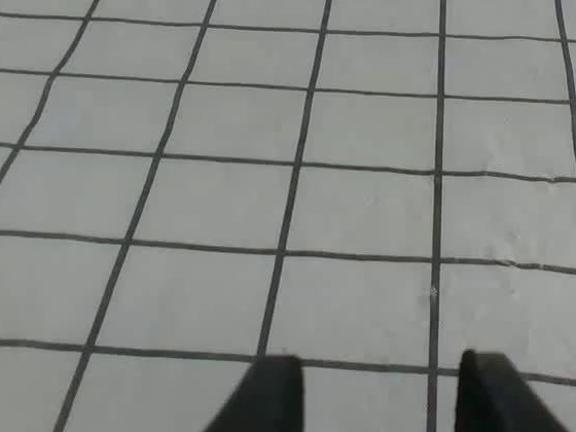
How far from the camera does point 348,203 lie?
30.9cm

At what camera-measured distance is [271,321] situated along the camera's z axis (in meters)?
0.276

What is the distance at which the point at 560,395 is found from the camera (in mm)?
253

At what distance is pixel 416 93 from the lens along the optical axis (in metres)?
0.348

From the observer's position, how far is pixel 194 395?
0.260 m

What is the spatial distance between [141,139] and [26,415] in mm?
114

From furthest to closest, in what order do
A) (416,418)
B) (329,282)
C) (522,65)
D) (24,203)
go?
(522,65) > (24,203) > (329,282) > (416,418)

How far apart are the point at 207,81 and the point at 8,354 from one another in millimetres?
135

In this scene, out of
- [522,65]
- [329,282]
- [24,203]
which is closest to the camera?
[329,282]

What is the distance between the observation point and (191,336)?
0.274 m

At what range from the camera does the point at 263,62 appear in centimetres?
36.7

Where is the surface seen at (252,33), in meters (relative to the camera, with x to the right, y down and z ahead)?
(-0.015, -0.075, 0.381)

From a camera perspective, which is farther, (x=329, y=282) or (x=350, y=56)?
(x=350, y=56)

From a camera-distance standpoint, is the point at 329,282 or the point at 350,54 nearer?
the point at 329,282

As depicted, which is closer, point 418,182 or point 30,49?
point 418,182

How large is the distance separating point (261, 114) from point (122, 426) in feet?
0.439

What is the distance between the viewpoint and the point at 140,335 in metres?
0.275

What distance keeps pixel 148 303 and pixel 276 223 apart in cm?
4.9

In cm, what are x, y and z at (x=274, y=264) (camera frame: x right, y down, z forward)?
(-0.4, 1.5, 29.2)

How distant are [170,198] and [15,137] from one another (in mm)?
68

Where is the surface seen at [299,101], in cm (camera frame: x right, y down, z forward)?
(0.4, -4.3, 34.8)

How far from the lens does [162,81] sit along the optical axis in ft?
1.186

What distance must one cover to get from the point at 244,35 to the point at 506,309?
0.169 meters
